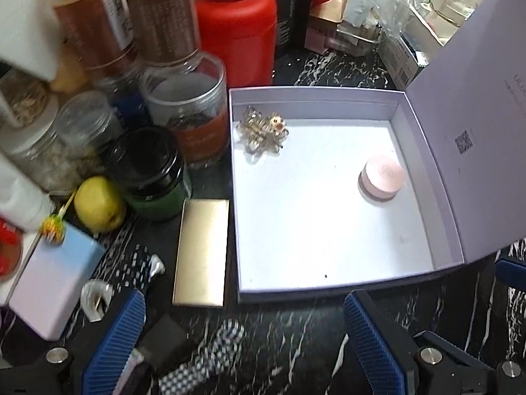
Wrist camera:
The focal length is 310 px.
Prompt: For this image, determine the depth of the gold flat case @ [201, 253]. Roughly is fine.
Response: 11 inches

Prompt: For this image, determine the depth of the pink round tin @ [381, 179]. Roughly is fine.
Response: 12 inches

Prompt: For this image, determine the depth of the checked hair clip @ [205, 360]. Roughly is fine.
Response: 9 inches

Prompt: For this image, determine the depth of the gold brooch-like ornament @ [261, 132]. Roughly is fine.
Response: 13 inches

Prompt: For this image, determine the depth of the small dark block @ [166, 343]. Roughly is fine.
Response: 10 inches

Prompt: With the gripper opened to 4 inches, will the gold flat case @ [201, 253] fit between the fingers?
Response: yes

